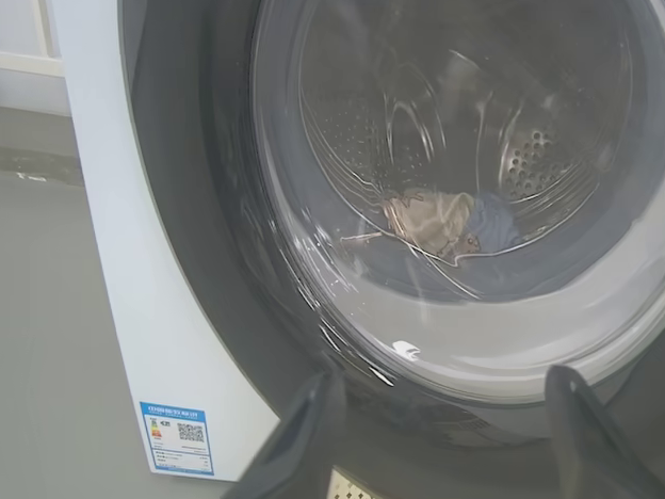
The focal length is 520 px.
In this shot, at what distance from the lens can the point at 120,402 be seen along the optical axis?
0.771m

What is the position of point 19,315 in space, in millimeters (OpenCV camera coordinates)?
(-493, 111, 953)

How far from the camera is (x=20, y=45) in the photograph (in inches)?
56.64

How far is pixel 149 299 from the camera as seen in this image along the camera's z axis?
0.524 m

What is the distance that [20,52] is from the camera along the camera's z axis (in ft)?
4.756

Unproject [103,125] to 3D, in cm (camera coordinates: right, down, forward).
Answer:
(-16.8, -9.1, 46.0)

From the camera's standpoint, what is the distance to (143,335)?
1.793 ft

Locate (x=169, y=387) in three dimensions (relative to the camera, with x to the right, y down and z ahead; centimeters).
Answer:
(-16.4, 14.4, 57.3)

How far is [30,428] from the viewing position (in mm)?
733

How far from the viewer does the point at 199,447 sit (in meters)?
0.608

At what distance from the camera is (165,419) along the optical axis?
1.959 feet

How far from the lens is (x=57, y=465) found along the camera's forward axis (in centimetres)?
67.9
